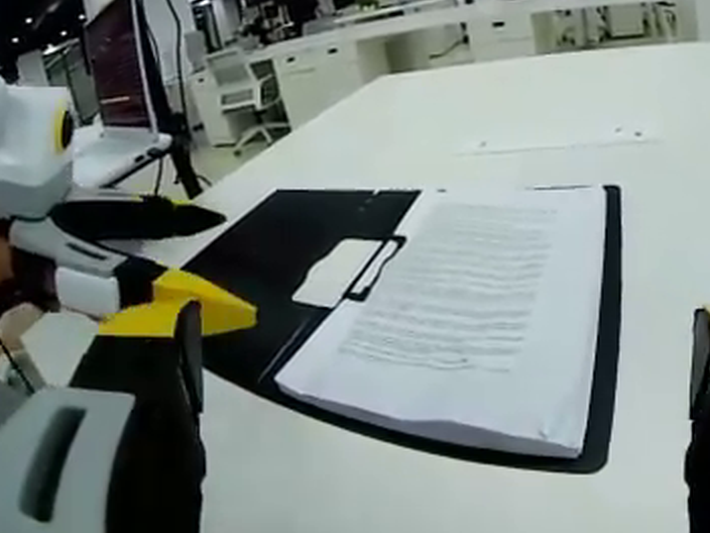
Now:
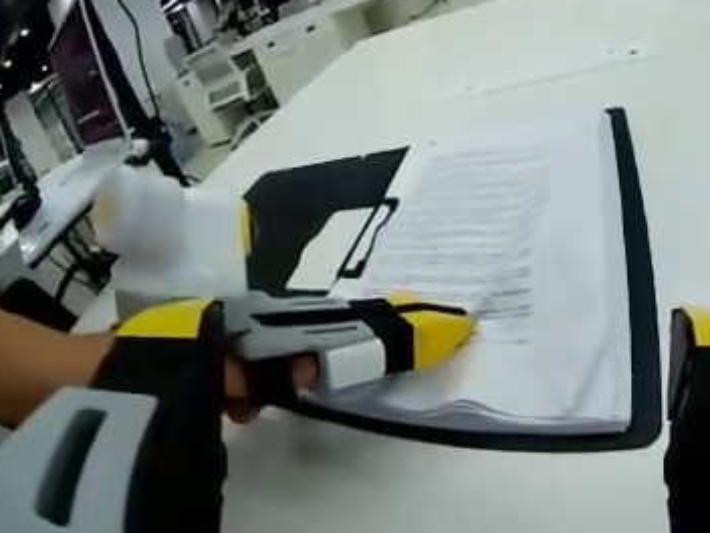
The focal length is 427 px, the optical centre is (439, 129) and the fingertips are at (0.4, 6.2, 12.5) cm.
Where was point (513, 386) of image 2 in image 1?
[494, 409]
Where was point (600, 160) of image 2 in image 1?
[592, 229]
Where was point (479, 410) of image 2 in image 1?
[461, 426]
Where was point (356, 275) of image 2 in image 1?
[360, 299]
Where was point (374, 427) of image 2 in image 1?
[363, 429]
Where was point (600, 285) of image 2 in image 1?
[581, 336]
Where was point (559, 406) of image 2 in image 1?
[536, 429]
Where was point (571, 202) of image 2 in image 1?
[562, 262]
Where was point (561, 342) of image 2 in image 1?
[541, 378]
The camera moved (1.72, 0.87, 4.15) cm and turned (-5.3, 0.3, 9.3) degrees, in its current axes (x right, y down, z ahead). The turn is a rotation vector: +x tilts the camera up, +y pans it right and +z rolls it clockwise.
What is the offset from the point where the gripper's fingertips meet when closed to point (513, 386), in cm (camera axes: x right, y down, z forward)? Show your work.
In image 1: (494, 409)
Lens distortion: too large to triangulate
Estimated depth ≈ 18.3 cm
Right of the camera ≈ 3.7 cm
Down from the camera ≈ 12.9 cm
Offset = (right, down, depth) − fingertips = (3.7, 12.9, 18.3) − (0.4, 6.2, 12.5) = (3.3, 6.7, 5.8) cm
Between the fingers? no
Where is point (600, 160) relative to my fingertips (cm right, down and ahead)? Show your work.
In image 1: (592, 229)
Lens distortion: small
Corrected for the turn = (592, 229) rotated by (5.3, -0.3, -9.3) degrees = (598, 163)
Shift in y = 163 − 160 = 3 px, too small to triangulate
Estimated depth ≈ 32.3 cm
Right of the camera ≈ 12.8 cm
Down from the camera ≈ 2.5 cm
Offset = (right, down, depth) − fingertips = (12.8, 2.5, 32.3) − (0.4, 6.2, 12.5) = (12.4, -3.7, 19.8) cm
Between the fingers? no
